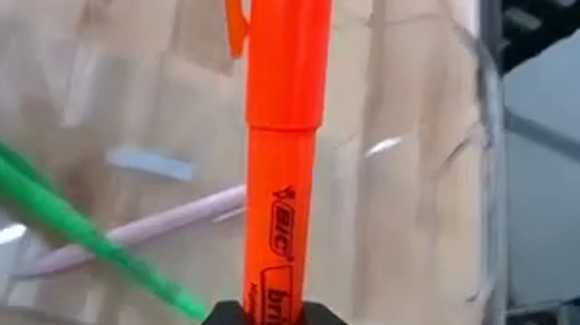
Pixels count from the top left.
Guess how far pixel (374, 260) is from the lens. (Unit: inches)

Looks like 14.2 in.

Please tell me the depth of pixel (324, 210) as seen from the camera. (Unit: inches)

Somewhere near 14.0 in.

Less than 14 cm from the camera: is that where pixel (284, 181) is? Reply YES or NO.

YES

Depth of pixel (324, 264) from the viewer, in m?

Looks like 0.342 m.

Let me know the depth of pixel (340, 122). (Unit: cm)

The depth is 38.7 cm.

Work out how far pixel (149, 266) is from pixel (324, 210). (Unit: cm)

I'd say 11.1 cm.

